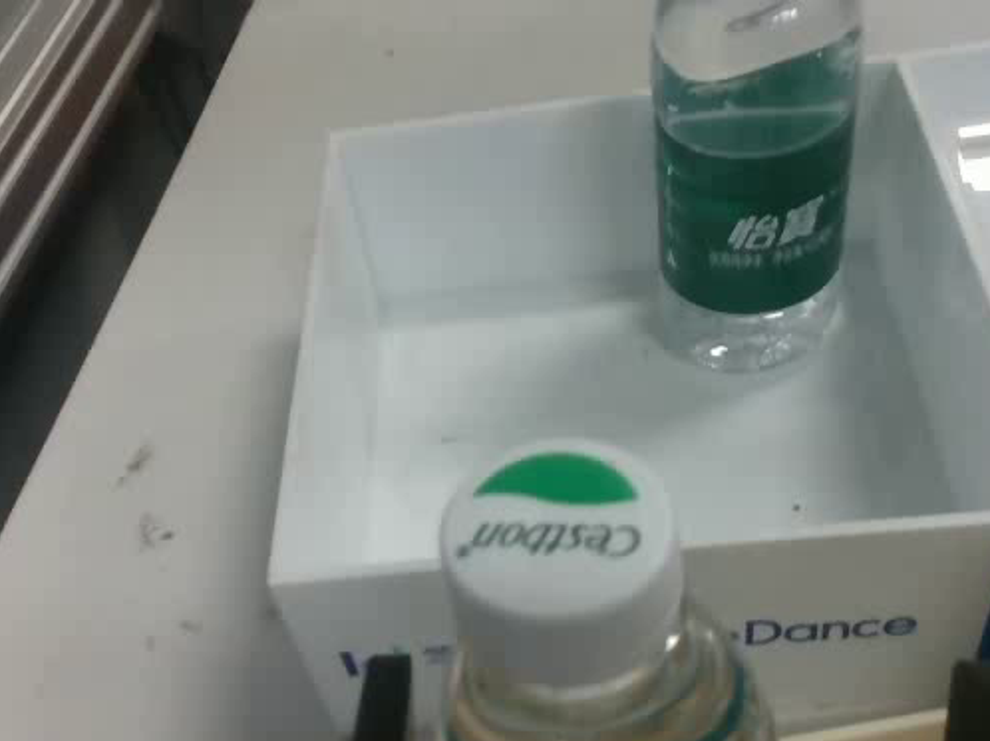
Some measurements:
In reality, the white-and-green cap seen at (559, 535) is 0.030 metres wide.
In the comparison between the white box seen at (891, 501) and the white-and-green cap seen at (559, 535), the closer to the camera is the white-and-green cap.
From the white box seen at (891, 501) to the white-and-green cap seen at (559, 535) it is 0.256 metres.
